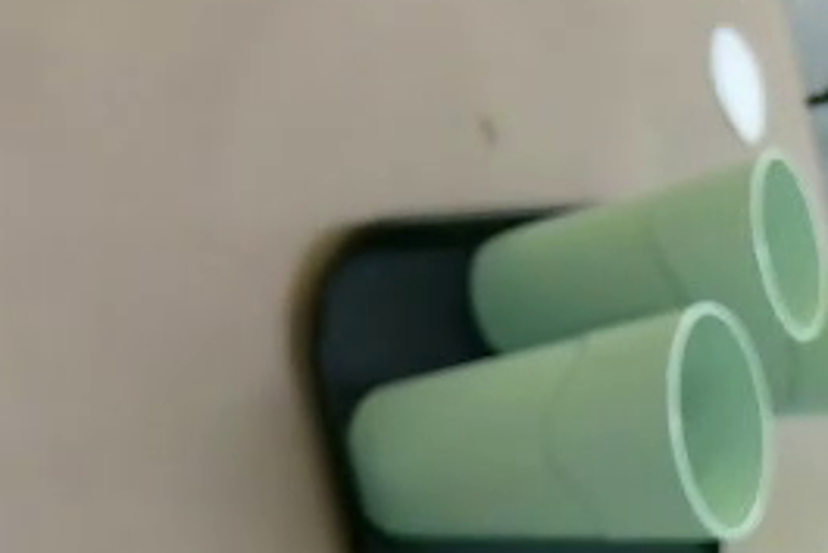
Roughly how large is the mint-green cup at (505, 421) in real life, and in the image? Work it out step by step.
True size ≈ 17.2 cm
Edges: (351, 421), (770, 421)
Size in the image = 770 - 351 = 419 px
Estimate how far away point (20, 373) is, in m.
0.347
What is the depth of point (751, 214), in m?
0.470
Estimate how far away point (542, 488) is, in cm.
41.7
